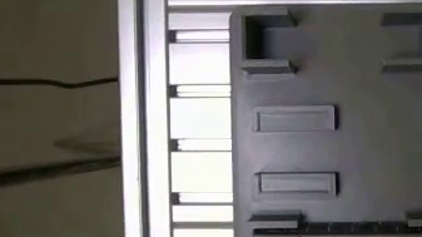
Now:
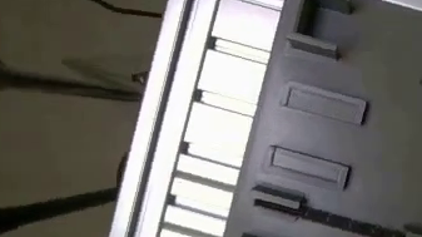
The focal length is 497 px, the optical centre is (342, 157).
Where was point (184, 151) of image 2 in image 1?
[176, 201]
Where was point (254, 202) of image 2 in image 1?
[254, 232]
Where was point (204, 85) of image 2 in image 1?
[177, 134]
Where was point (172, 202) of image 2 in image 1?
out of view
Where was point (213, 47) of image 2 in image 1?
[175, 94]
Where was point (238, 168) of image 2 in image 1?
[231, 204]
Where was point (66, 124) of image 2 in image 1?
[73, 203]
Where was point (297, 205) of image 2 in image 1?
[295, 223]
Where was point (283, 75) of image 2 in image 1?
[248, 103]
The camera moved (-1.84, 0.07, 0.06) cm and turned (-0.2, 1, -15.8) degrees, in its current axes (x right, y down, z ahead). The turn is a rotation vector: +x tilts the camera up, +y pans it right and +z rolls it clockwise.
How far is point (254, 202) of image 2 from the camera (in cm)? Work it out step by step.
Same point in image 1: (254, 232)
Lens distortion: small
With the camera's turn undone = (254, 232) rotated by (0.2, -1, 15.8) degrees = (228, 202)
Disparity in x = 228 - 254 = -26 px
Pixels from centre = 228 - 342 = -114 px
Depth = (focal length * move right - pixels from centre * move ahead) / disparity = (497 * (-1.84) - (-114) * 0.06) / (-26) = (-914.48 - (-6.84)) / (-26) = -907.64 / (-26) = 34.9 cm
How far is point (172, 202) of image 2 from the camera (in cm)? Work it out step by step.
Same point in image 1: out of view, so can't triangulate
Depth: about 36.7 cm
